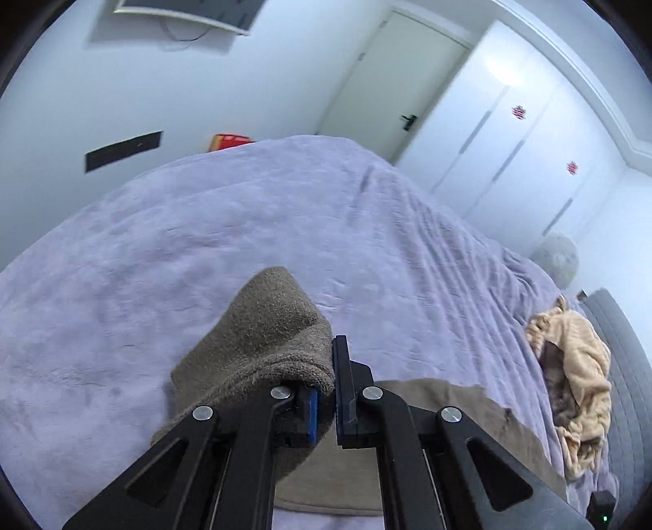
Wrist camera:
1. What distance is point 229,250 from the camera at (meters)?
around 0.290 meters
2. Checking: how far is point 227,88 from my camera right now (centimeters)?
around 99.9 centimeters
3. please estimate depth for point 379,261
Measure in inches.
around 18.1 inches
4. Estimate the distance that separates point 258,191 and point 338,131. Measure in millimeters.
around 2555 millimeters
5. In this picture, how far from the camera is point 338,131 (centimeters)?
around 247.6 centimeters
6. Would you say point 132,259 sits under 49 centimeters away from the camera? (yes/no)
yes
